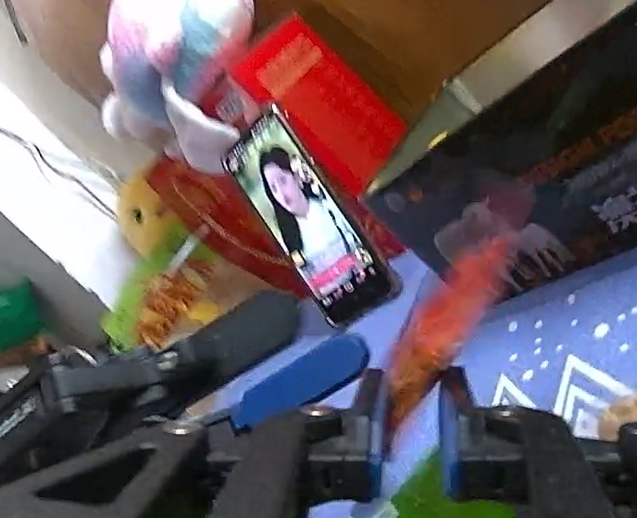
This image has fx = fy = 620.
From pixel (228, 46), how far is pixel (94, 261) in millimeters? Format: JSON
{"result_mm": 479}
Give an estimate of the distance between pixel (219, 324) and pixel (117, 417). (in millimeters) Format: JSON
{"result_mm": 41}
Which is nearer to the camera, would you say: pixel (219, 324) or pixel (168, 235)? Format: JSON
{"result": "pixel (219, 324)"}
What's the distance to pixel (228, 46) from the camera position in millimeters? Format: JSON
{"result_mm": 462}
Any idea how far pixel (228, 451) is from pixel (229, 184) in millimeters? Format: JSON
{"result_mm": 456}
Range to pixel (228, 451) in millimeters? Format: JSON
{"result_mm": 89}
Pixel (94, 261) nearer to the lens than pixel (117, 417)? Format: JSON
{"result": false}
